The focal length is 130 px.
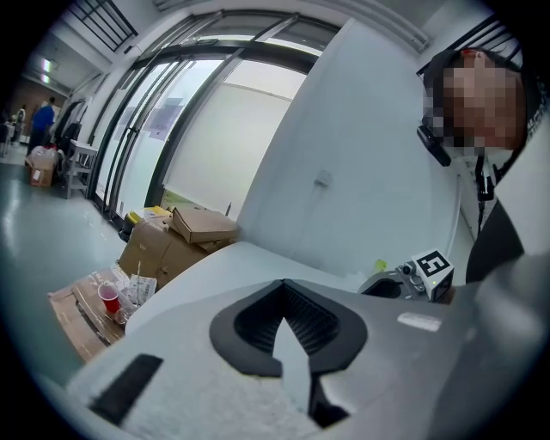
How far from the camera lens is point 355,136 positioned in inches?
27.55

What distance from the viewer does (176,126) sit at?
2.990 feet

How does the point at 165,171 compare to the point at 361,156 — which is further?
the point at 165,171

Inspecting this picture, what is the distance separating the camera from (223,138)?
3.283ft

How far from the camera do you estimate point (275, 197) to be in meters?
0.719

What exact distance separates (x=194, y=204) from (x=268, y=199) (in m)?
0.764

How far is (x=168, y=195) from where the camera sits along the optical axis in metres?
1.038

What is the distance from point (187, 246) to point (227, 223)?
21.4 centimetres

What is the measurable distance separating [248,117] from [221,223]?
1.032 m

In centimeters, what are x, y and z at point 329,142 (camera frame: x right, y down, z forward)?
(32.3, -47.6, 70.1)

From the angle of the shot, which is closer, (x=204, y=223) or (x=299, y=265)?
(x=204, y=223)

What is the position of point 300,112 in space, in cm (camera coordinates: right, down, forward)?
(14.5, -67.2, 67.0)

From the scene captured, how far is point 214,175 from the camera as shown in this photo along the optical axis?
1025 mm

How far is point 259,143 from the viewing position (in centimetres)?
100.8

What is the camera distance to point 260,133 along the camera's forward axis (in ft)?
3.288

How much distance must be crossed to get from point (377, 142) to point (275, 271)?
1066 millimetres

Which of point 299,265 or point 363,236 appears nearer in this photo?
point 299,265

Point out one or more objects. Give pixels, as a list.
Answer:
- red cup (108, 297)
